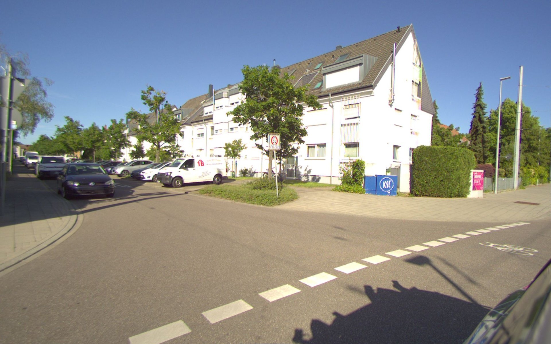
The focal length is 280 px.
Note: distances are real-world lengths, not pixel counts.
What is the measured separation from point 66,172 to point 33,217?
5.33 metres

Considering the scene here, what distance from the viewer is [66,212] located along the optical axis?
8.39 meters

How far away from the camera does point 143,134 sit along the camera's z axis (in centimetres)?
2680

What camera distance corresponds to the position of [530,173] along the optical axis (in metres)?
35.4

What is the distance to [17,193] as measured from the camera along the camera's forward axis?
11.7 metres

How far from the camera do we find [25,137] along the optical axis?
88.8 feet

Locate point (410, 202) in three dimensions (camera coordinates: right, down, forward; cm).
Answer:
(625, 147, 1286)

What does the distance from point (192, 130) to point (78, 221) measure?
1418 inches

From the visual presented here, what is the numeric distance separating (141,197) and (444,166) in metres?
15.0

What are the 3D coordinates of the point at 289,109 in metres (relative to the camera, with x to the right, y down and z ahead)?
(0.88, -2.85, 14.24)

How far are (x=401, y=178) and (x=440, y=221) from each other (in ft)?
24.8

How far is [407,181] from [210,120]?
2611 centimetres

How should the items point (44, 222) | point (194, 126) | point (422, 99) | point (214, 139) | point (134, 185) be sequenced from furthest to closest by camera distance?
point (194, 126), point (214, 139), point (422, 99), point (134, 185), point (44, 222)

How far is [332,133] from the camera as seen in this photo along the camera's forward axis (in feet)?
73.9

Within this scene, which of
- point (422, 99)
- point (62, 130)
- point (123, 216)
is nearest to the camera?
point (123, 216)

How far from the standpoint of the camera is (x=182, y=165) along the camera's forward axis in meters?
18.5

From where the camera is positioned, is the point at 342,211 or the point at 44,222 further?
the point at 342,211

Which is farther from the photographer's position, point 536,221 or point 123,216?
point 536,221

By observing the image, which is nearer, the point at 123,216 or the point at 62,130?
the point at 123,216

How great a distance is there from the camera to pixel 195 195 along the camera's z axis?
1394 centimetres

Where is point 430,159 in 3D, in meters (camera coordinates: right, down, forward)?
(8.32, -0.47, 14.98)

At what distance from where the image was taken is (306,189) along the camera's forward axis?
16694mm

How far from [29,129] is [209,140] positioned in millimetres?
17795
